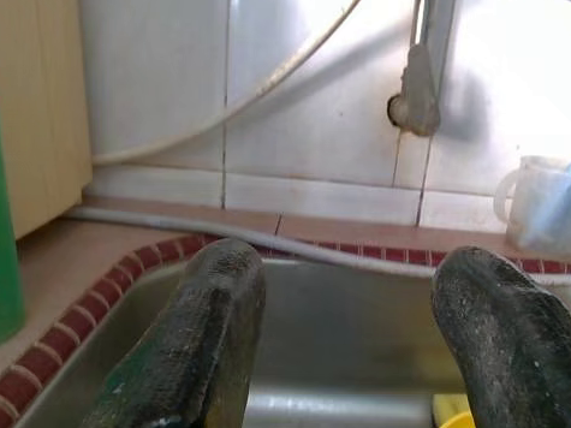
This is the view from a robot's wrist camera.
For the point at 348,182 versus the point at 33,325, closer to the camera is the point at 33,325.
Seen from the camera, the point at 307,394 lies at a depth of 0.427 m.
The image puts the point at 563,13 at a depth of 0.407 m.
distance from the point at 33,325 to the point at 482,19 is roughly 0.412 m
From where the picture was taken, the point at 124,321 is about 0.327 m away.
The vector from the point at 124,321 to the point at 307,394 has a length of 0.185 m.
